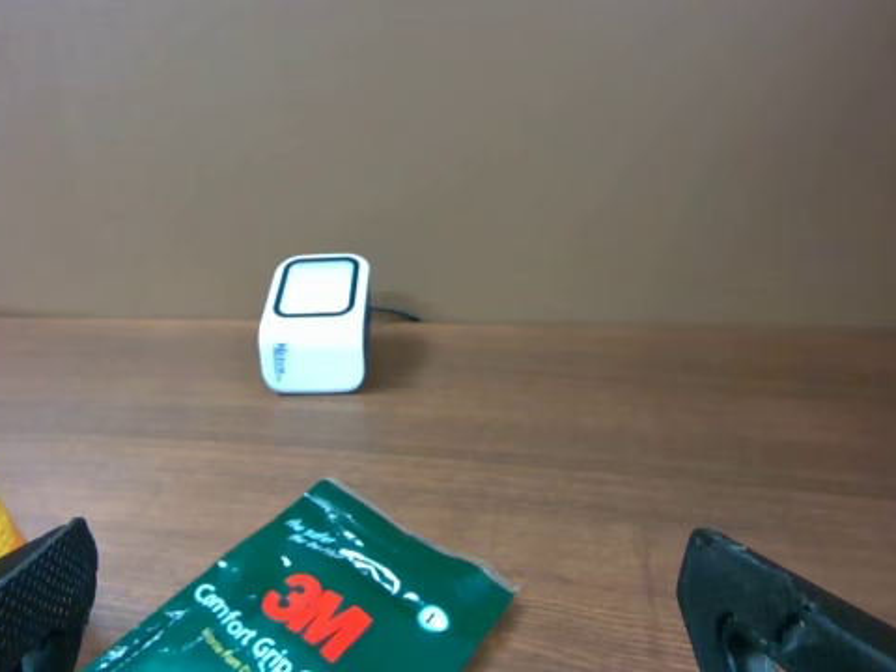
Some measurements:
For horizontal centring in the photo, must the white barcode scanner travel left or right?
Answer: right
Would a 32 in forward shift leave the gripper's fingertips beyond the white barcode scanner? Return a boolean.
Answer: True
